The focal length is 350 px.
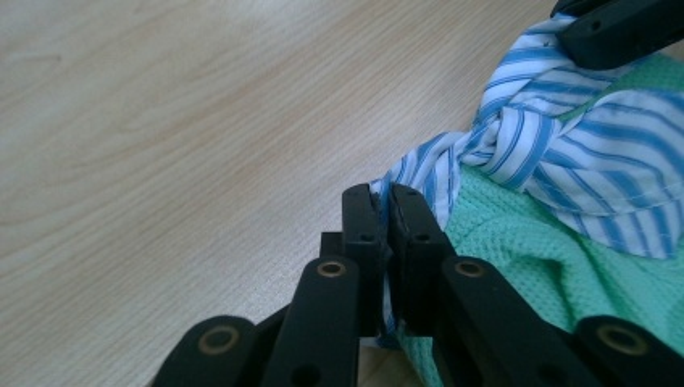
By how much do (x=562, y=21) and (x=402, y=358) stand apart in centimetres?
11.2

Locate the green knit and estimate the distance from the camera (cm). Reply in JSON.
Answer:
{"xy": [523, 249], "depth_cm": 9.3}

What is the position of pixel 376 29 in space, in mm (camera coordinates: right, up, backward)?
(16, 75, -160)

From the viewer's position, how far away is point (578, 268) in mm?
94

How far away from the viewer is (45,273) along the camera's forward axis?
12.1 cm

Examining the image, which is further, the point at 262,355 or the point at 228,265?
the point at 228,265

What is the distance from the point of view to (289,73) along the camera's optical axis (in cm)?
15.1

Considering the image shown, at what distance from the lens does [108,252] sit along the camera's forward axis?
124mm

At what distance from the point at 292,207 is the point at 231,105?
0.170 ft

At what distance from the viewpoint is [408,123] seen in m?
0.144

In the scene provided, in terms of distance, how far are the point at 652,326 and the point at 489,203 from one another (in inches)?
2.03

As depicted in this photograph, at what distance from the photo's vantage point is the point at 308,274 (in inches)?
2.73

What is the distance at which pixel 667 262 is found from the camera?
0.097 meters

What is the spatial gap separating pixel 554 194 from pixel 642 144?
0.077 feet

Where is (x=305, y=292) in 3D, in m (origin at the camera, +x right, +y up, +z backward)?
(-0.007, -0.018, -0.064)

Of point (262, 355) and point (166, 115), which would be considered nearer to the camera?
point (262, 355)

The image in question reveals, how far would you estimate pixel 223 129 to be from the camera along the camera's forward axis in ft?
0.463
